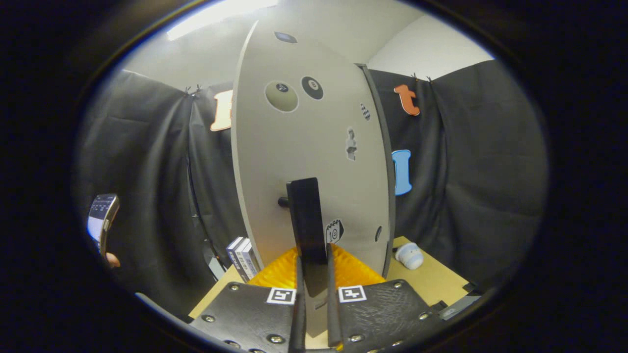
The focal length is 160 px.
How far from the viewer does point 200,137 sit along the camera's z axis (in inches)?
26.58

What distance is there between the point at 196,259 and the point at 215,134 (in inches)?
32.31

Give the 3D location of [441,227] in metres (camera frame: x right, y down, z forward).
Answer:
(0.966, 0.402, 0.936)

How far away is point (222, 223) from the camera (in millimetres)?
759

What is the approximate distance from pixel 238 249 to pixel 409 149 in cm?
111.1

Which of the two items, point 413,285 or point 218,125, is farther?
point 218,125

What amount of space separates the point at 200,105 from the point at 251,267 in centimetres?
103.1

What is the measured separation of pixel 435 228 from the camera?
961mm

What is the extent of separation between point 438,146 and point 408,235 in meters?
0.751

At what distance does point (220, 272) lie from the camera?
2.507 ft

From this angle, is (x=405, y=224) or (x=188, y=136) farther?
(x=405, y=224)

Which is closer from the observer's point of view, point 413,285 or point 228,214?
point 413,285

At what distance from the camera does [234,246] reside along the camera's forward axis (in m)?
0.572

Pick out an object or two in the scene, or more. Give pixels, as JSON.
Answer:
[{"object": "cabinet door", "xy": [314, 162]}, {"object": "small tag sticker", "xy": [334, 231]}, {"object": "handle", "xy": [306, 220]}]

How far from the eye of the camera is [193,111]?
2.121 feet

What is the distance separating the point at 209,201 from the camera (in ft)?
2.366

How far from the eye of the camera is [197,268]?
0.606 m

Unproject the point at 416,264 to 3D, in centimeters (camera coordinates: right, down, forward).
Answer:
(45.4, 42.9, 54.1)
